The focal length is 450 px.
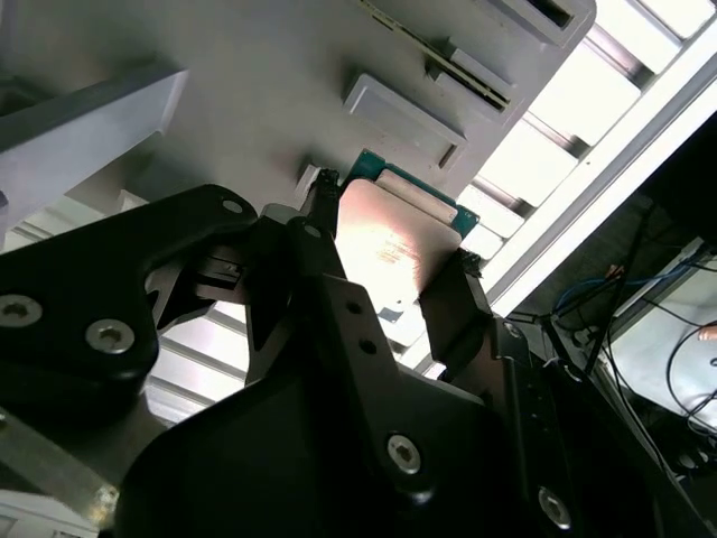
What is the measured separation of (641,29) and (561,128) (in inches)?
1.96

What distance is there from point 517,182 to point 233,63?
0.15 meters

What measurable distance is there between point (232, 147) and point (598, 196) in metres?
0.19

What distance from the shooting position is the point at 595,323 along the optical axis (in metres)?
1.28

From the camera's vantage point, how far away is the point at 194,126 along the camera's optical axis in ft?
0.70

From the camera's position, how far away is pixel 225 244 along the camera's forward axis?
103 mm

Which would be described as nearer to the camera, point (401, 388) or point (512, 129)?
point (401, 388)

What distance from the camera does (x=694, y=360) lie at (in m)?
1.25

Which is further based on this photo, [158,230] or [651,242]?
[651,242]

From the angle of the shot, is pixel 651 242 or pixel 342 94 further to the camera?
pixel 651 242

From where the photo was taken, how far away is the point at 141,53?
0.20m

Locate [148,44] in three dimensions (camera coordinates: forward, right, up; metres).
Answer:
(0.194, -0.092, 0.098)

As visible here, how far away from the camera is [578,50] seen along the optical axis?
0.20 metres

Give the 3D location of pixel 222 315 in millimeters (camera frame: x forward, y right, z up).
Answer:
(286, -86, -31)

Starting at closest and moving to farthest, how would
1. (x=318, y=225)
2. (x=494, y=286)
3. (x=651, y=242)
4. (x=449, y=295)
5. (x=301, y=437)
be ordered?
(x=301, y=437) < (x=318, y=225) < (x=449, y=295) < (x=494, y=286) < (x=651, y=242)

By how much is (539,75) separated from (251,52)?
0.13 meters

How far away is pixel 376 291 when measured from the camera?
0.513ft

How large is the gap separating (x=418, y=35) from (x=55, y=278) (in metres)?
0.17

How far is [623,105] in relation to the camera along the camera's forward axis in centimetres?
21.0

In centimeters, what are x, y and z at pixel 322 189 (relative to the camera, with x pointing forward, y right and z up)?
(13.4, -1.0, 2.3)

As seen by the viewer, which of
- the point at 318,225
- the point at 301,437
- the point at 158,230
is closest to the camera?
the point at 301,437

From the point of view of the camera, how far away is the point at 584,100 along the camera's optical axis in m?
0.21

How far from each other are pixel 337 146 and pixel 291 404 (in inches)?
6.52
